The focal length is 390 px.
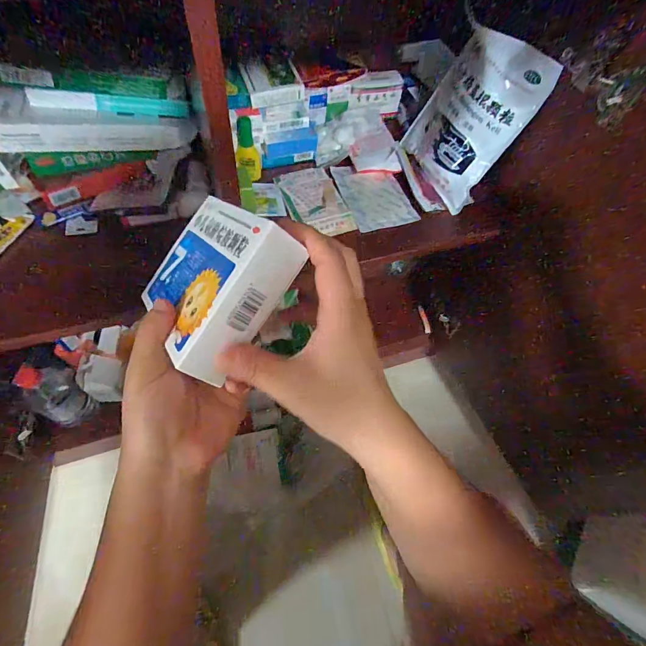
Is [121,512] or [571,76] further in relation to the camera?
[571,76]

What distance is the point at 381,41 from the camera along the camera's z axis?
0.599 meters

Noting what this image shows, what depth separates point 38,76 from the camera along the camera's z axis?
448 millimetres

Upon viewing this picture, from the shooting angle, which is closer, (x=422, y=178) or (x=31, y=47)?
(x=31, y=47)

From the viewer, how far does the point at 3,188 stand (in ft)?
1.780

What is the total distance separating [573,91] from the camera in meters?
0.438

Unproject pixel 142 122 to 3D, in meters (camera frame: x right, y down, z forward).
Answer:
(-0.238, -0.266, 0.512)

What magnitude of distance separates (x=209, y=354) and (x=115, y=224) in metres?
0.410

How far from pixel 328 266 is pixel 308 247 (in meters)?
0.017

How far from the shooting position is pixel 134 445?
230mm

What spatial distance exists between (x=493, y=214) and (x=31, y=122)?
24.17 inches

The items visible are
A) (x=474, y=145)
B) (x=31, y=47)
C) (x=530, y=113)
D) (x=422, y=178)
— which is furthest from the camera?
(x=422, y=178)

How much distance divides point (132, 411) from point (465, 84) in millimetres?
583

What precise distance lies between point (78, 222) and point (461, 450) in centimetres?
87.6

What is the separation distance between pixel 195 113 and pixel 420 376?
73.3cm

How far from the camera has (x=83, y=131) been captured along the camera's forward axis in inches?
19.30

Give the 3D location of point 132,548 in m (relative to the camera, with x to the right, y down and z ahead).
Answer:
(-0.113, 0.134, 0.230)

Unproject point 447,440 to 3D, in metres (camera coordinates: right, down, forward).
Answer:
(0.297, 0.281, 0.923)

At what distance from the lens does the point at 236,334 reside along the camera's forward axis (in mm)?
225

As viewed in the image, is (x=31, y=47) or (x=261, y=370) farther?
(x=31, y=47)

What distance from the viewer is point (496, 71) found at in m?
0.506

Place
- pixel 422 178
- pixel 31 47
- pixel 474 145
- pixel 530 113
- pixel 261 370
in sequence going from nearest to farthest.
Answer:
pixel 261 370, pixel 31 47, pixel 530 113, pixel 474 145, pixel 422 178

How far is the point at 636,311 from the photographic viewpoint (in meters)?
0.424
